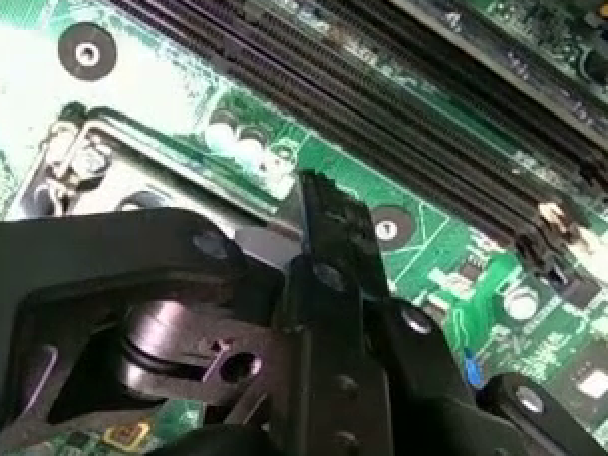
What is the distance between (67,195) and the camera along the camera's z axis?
0.569 feet

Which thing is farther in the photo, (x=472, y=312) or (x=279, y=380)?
(x=472, y=312)

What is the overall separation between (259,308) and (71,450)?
119mm

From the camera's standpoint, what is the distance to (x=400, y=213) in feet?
0.595

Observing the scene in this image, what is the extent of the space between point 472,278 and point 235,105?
0.069 m

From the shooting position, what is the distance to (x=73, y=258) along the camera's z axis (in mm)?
97

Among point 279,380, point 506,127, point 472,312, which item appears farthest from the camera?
point 472,312

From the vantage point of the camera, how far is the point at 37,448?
0.695ft

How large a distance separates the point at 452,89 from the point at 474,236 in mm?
38

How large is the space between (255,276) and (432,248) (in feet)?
0.233

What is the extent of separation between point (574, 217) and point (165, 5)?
0.318 ft

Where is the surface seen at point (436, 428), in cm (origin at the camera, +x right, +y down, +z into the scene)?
(1.7, 2.6, 10.2)

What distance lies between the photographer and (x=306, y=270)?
0.123 m

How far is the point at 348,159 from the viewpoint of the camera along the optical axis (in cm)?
17.6

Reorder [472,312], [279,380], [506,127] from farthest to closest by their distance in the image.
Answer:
[472,312] → [506,127] → [279,380]

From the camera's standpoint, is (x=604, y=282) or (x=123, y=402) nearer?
(x=123, y=402)

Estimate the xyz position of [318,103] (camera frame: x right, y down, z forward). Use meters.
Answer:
(0.003, -0.025, 0.163)

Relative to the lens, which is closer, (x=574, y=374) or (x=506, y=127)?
(x=506, y=127)

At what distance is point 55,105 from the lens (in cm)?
16.7

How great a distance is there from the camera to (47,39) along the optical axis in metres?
0.161

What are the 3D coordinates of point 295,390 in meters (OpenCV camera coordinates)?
(-0.001, 0.019, 0.091)

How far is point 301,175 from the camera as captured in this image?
162mm

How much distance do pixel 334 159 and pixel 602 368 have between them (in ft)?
0.294
